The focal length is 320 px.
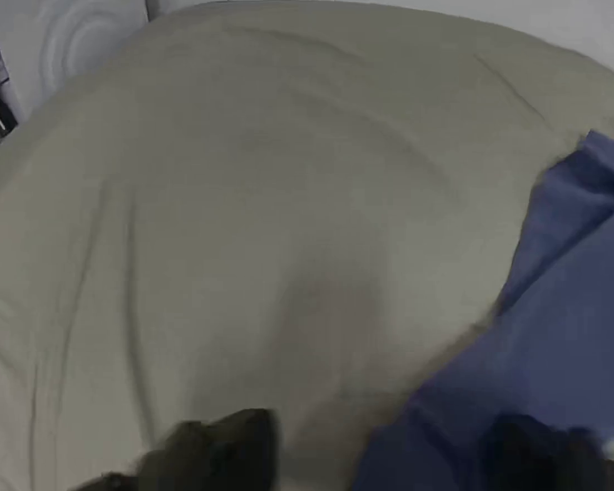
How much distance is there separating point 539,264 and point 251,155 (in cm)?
19.9

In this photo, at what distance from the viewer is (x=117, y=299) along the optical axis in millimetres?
158

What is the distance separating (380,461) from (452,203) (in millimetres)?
147

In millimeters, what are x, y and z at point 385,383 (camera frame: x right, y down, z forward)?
(30, 57, 118)

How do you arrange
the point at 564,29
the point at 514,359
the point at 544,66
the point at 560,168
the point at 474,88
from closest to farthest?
1. the point at 514,359
2. the point at 560,168
3. the point at 474,88
4. the point at 544,66
5. the point at 564,29

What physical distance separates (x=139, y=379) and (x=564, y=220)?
0.262 metres

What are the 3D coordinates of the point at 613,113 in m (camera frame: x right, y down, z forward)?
(0.455, -0.235, 0.303)

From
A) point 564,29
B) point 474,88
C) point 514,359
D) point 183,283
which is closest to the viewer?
point 514,359

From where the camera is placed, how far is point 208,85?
12.22 inches

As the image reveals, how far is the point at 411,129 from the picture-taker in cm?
22.7

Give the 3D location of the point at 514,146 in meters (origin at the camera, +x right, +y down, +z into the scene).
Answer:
(0.166, -0.089, 0.216)

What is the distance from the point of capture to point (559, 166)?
18.7 cm

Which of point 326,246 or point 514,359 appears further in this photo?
point 326,246

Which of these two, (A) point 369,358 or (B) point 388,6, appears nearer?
(A) point 369,358

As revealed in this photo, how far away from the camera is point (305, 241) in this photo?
0.549 ft

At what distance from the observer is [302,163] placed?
0.208 m

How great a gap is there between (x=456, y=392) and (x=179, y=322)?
0.131 metres

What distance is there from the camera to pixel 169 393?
12.5cm

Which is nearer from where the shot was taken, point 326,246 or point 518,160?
point 326,246

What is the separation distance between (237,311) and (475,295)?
116mm

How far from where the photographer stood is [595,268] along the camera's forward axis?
0.129 meters

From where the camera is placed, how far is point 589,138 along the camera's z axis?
20.9cm

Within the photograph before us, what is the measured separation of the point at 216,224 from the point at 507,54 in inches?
22.23
